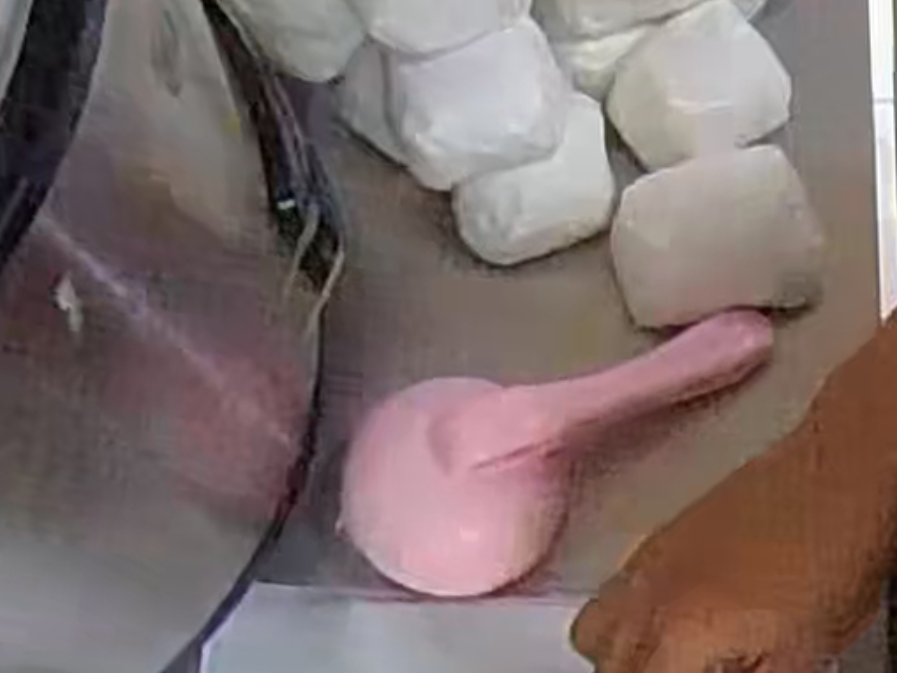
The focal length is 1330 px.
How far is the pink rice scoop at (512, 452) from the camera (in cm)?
55.9
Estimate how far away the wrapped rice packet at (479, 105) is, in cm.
61.4
